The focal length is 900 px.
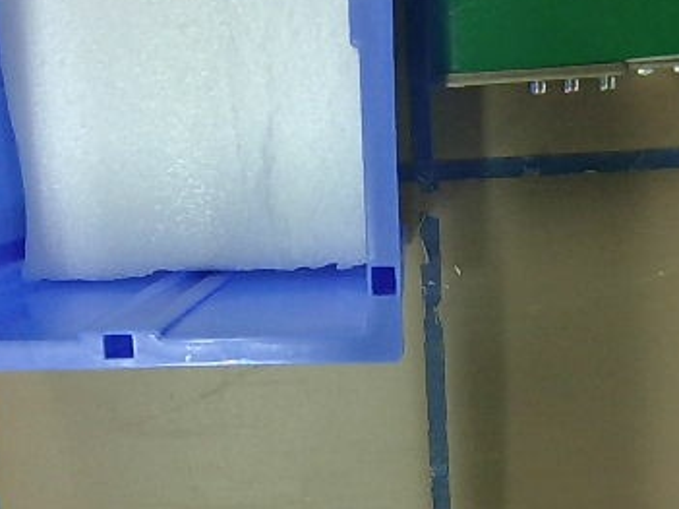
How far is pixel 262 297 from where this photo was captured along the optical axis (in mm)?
383

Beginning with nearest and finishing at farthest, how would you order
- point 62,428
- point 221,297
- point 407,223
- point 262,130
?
point 221,297
point 262,130
point 407,223
point 62,428

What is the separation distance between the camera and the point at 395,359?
0.32 meters

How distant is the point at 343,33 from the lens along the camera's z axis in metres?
0.41

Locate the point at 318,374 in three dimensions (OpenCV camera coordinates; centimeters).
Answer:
(-1.1, 6.2, 46.1)

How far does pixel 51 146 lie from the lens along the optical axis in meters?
0.42

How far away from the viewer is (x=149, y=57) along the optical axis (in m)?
0.41

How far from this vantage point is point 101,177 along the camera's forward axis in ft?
1.38

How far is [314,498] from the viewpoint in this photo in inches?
18.50

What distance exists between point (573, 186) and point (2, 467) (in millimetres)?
330

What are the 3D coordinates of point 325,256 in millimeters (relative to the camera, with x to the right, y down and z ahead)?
(-6, 1, 419)

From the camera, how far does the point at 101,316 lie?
35.1 cm

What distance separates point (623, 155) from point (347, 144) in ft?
0.45

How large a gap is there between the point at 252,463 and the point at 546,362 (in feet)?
0.53

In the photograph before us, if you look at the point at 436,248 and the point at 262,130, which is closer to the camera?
the point at 262,130

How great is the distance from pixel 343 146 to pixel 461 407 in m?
0.15

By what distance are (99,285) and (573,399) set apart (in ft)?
0.79

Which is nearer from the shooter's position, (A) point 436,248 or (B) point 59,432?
(A) point 436,248

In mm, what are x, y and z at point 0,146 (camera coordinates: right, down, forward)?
(-154, -49, 421)

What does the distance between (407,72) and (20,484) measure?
0.967 feet

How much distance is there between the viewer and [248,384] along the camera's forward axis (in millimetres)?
465

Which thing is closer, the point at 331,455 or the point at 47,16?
the point at 47,16

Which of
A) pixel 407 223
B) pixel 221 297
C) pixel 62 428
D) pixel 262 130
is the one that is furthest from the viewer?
pixel 62 428
